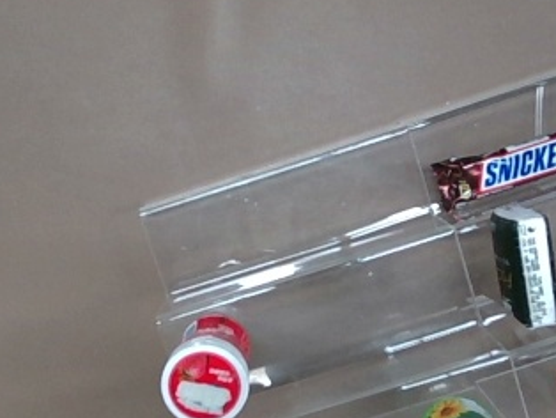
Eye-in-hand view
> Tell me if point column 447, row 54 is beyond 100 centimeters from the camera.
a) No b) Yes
a
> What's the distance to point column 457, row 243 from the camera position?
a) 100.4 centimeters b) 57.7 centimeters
b
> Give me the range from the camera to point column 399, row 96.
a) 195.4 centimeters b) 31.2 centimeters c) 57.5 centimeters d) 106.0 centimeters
c
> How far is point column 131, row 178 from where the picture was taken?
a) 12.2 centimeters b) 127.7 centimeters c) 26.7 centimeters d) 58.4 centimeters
d
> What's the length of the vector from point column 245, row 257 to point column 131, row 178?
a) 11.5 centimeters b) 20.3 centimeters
a
